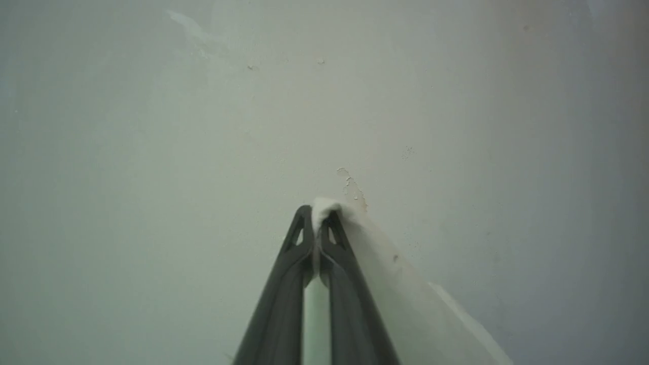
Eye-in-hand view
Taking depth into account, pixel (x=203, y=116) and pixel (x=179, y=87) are 0.048 metres apart.
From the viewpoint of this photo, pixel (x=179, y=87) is 0.324 metres away.
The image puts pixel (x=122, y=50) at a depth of 0.309 metres.
